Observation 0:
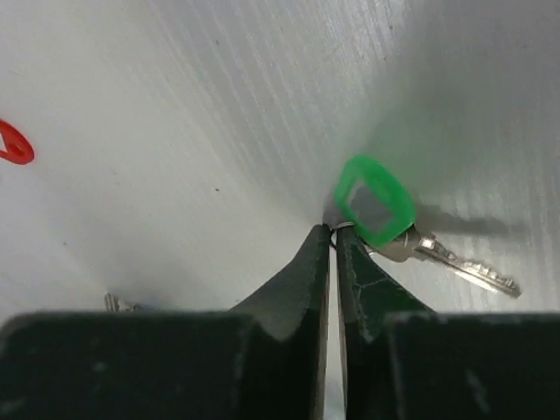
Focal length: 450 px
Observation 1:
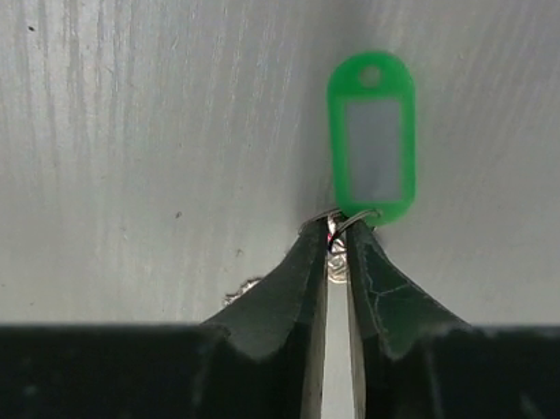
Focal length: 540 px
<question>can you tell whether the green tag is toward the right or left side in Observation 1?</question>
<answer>Right</answer>
